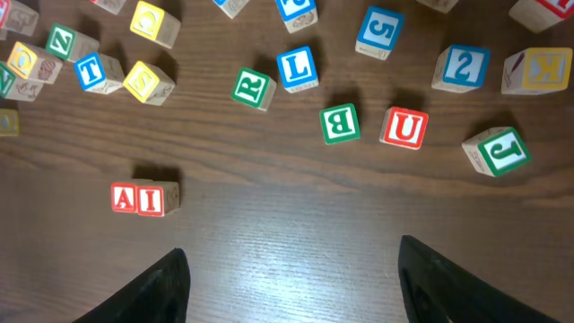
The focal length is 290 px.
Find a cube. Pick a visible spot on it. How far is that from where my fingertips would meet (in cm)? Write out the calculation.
Where the fingertips would meet: pixel (283, 267), depth ≈ 9.5 cm
Cube: pixel (495, 149), depth ≈ 22.8 cm
Forward = object depth - fingertip depth = 22.8 - 9.5 = 13.3 cm
Right of the fingertips ≈ 16.8 cm
Down from the fingertips ≈ -4.3 cm
Total distance = sqrt(forward^2 + right^2 + down^2) = sqrt(13.3^2 + 16.8^2 + (-4.3)^2) = 21.9 cm
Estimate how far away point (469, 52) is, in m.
0.226
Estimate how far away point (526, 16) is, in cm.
23.4
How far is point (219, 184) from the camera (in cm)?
30.6
